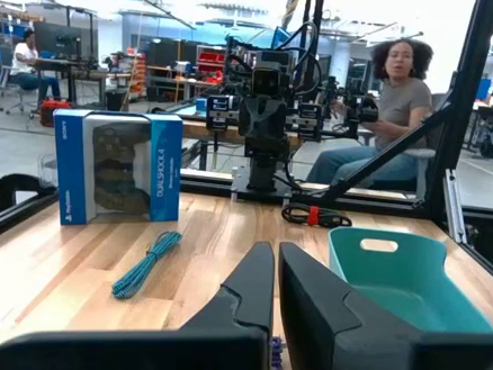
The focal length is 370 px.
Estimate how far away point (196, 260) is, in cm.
49.1
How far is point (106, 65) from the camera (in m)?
4.628
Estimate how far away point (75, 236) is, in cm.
51.5
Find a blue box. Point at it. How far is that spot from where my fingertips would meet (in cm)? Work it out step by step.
Where the fingertips would meet: pixel (285, 260), depth ≈ 11.0 cm
Blue box: pixel (117, 147), depth ≈ 55.0 cm
Forward = object depth - fingertip depth = 55.0 - 11.0 = 44.0 cm
Right of the fingertips ≈ -21.2 cm
Down from the fingertips ≈ -9.4 cm
Total distance = √(forward² + right² + down²) = √(44.0² + (-21.2)² + (-9.4)²) = 49.7 cm
